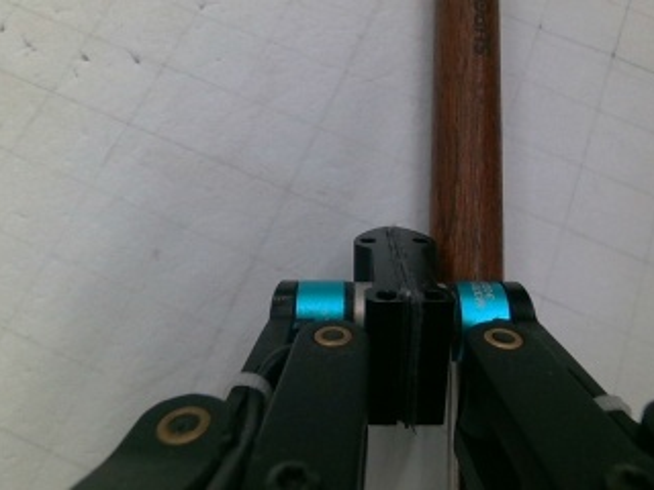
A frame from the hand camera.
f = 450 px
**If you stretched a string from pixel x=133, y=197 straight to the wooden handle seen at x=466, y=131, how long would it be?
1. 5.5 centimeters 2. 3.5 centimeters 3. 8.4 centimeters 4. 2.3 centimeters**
3

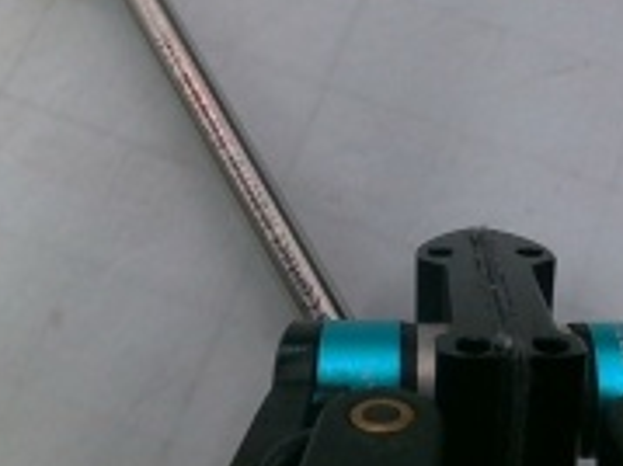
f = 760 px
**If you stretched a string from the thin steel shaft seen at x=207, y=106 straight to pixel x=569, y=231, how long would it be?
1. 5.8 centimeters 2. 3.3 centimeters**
1

